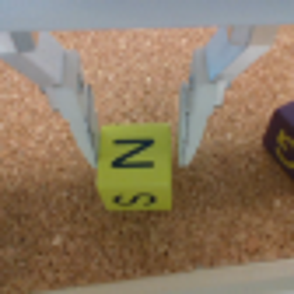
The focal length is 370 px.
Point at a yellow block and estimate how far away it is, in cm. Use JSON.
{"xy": [138, 169], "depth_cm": 17.2}
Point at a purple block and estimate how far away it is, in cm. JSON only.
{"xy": [281, 134], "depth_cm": 18.9}
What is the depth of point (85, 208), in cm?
20.0
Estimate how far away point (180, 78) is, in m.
0.24
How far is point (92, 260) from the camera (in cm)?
18.6
